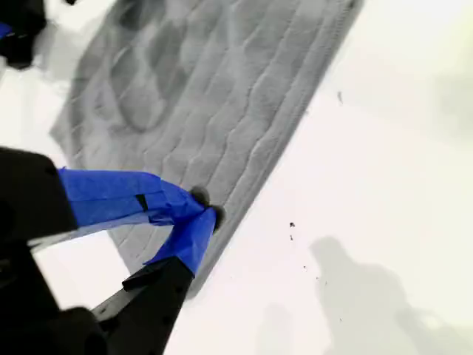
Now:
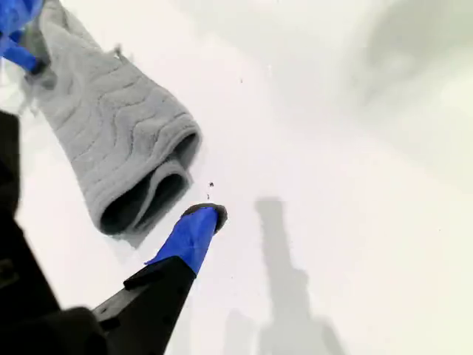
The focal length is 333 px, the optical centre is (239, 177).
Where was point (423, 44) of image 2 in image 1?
out of view
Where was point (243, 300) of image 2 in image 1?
[349, 340]
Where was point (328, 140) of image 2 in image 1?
[415, 166]
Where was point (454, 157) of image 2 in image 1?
out of view
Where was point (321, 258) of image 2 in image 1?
[431, 294]
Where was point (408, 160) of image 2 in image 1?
out of view
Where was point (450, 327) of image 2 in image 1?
out of view
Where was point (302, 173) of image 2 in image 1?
[391, 204]
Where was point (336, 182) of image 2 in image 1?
[434, 212]
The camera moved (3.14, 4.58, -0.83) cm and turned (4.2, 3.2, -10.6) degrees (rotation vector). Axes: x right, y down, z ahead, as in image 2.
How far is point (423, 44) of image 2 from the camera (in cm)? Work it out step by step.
Same point in image 1: out of view, so can't triangulate
Depth ≈ 17.5 cm
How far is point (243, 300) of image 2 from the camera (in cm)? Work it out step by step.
Same point in image 1: (349, 340)
Lens distortion: small
Corrected for the turn = (349, 340) rotated by (-4.2, -3.2, 10.6) degrees = (298, 385)
Parallax in y = 385 − 300 = 85 px
Pixels from centre = 385 − 177 = 208 px
Depth = (focal length × move down − pixels from centre × move ahead) / parallax = (333 × 4.58 − 208 × (-0.83)) / 85 = (1525.14 − (-172.64)) / 85 = 1697.78 / 85 = 20.0 cm
